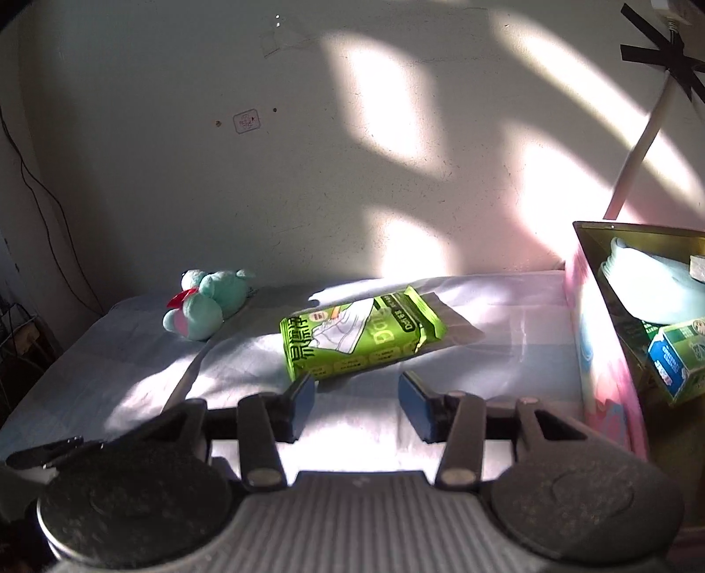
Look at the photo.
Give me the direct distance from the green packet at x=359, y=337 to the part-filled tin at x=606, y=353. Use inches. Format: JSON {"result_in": 7.1}
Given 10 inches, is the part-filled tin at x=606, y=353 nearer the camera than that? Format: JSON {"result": true}
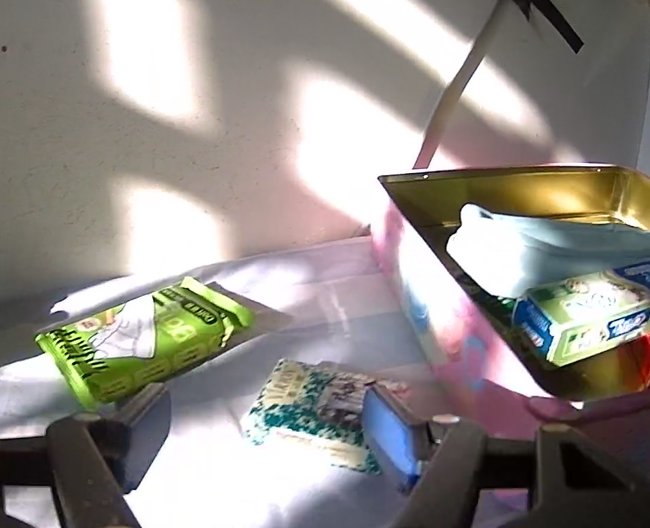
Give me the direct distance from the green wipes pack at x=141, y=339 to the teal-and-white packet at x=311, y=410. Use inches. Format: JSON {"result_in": 4.8}
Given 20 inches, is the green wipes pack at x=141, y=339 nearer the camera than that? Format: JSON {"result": true}
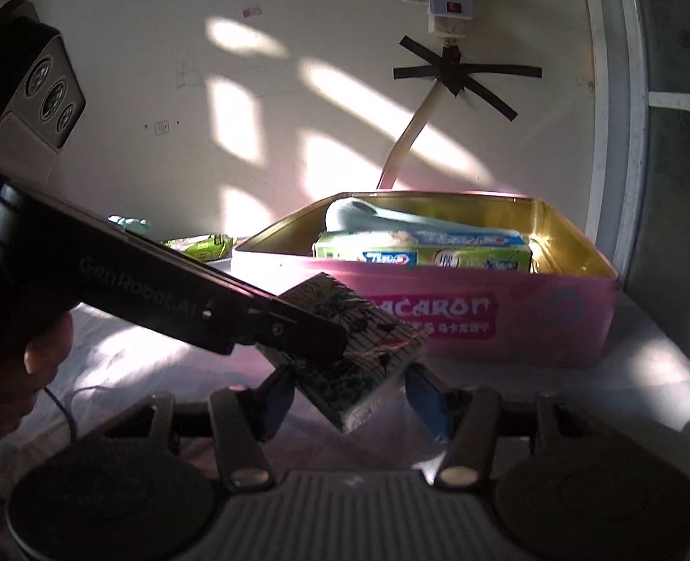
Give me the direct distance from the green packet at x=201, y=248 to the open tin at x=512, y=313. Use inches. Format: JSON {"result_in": 16.3}
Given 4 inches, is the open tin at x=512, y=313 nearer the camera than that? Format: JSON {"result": false}
